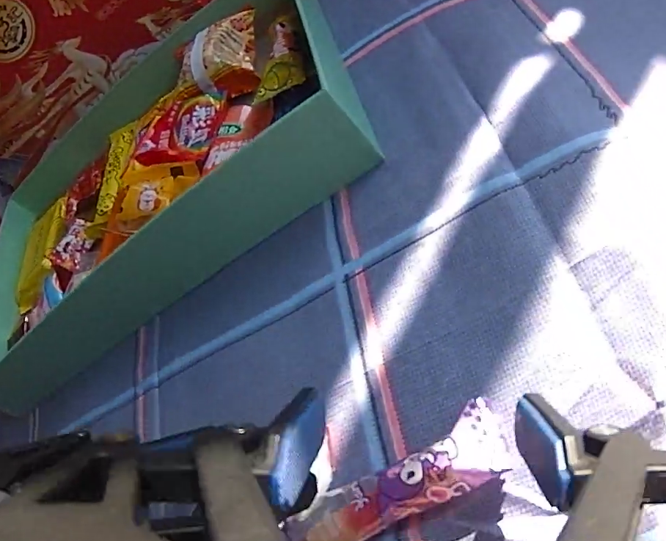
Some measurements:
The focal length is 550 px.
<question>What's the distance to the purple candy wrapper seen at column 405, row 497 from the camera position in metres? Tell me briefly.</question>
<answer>Close to 0.182 meters.</answer>
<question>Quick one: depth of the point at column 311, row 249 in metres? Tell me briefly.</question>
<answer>0.290 meters from the camera.</answer>
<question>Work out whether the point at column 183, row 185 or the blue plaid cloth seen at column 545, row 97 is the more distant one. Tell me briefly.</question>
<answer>I'd go with the point at column 183, row 185.</answer>
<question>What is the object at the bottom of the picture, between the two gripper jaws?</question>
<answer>It is a purple snack or candy packet with a cartoon eye printed on it.</answer>
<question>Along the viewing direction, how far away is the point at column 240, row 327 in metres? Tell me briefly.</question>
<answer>It's about 0.296 meters away.</answer>
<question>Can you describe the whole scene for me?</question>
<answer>A robot gripper is poised over a colorful wrapped treat on a blue checked cloth, with bright streaks of sunlight falling across it. At the upper left, a green box holds many small packets in yellow, red and orange, and a red patterned surface shows in the corner.</answer>
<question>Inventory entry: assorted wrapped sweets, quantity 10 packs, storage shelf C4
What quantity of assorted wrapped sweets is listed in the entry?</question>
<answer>10 packs</answer>
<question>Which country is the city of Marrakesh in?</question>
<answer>Marrakesh is in Morocco.</answer>
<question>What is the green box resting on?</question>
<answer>The green box is resting on a blue cloth with light blue and pink stripes.</answer>
